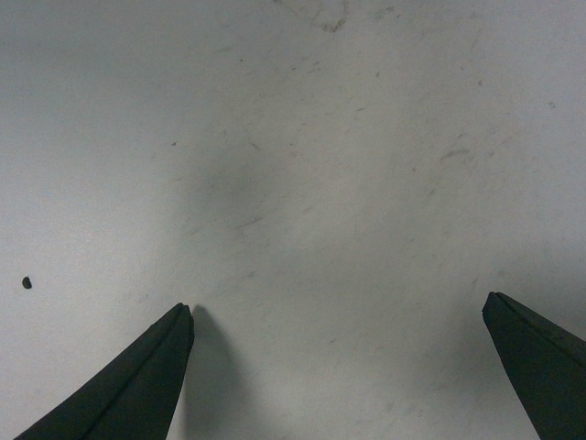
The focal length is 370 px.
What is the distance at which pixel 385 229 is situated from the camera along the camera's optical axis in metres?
0.11

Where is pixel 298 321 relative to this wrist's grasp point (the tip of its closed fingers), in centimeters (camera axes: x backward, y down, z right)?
(-0.4, 0.5, -0.7)

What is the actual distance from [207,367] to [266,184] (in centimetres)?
5.5

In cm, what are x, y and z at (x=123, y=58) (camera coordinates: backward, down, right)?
(-11.6, -5.4, -5.5)

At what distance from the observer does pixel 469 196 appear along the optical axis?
113 millimetres

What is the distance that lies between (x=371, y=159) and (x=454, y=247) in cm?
3.7

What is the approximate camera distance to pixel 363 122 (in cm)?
11.6

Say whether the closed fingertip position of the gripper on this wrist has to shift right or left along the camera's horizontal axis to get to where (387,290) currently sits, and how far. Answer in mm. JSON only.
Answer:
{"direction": "right", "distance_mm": 20}

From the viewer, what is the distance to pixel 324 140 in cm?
11.4

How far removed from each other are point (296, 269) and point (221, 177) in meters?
0.04

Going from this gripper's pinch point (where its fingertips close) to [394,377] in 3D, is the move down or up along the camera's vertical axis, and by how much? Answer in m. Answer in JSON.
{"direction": "down", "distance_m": 0.021}

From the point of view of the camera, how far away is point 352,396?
10.1 centimetres

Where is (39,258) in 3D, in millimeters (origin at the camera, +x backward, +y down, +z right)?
(-105, 10, -74)

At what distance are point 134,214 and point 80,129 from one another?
0.03 meters

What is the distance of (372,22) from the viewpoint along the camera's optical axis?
0.12 m

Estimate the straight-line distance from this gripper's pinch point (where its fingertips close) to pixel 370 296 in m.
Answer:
0.02

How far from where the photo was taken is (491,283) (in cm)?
10.8

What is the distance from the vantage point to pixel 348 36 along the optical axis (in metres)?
0.12

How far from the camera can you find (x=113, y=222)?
107 millimetres

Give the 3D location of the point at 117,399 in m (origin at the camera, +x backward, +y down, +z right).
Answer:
(-0.070, 0.034, -0.034)
